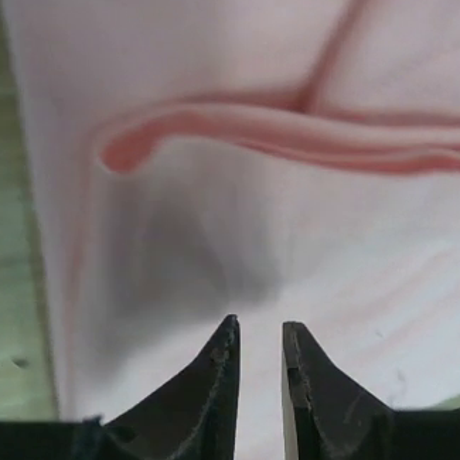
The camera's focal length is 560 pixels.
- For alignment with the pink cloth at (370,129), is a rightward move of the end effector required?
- Yep.
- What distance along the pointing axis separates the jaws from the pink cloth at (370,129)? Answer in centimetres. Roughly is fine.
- 3 centimetres in the pointing direction.
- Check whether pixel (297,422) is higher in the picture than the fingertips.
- Nope.
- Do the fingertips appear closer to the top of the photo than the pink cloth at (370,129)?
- Nope.
